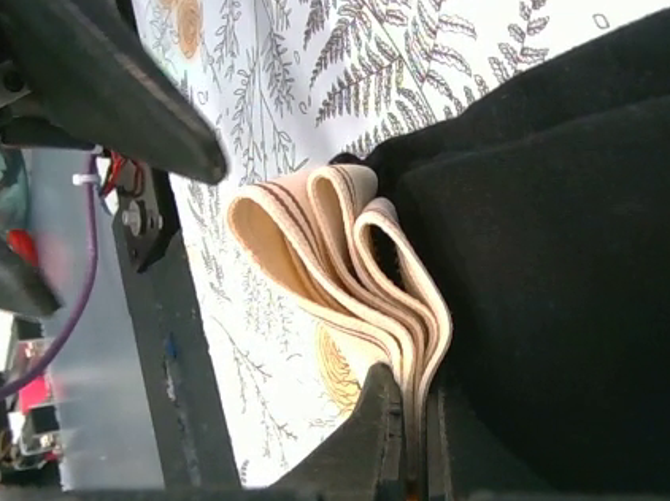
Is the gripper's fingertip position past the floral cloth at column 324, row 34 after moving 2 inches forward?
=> Nope.
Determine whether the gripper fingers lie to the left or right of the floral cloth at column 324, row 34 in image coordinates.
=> Right.
